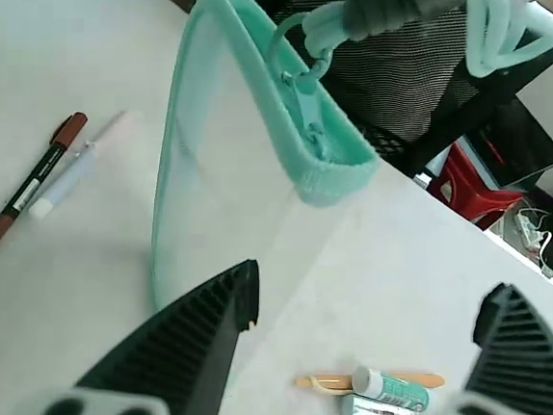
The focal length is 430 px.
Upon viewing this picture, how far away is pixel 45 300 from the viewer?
0.271 m

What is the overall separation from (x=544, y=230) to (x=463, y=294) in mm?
2023

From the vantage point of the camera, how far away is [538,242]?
206.6cm

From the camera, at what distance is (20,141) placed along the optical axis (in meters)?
0.323

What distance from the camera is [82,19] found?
0.425 meters

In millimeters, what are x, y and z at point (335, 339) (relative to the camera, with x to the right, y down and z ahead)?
(48, 107, 353)

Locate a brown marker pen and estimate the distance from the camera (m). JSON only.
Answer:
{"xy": [33, 185], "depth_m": 0.304}

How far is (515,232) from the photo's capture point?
208.2cm

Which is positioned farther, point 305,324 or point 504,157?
point 504,157

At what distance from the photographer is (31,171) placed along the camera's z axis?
31.3 cm

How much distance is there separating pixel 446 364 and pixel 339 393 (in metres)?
0.126

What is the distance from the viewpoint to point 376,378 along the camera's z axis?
31.8 centimetres

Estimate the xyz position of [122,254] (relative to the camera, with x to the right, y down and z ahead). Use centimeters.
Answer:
(-10.9, 3.4, 31.0)

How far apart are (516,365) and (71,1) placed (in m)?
0.489

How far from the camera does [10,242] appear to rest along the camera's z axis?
0.281 metres

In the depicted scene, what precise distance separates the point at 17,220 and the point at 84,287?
6.4 centimetres

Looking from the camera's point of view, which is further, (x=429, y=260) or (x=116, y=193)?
(x=429, y=260)

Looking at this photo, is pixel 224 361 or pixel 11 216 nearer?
pixel 224 361

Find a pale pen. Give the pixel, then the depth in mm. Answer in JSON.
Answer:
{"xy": [74, 176], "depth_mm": 326}
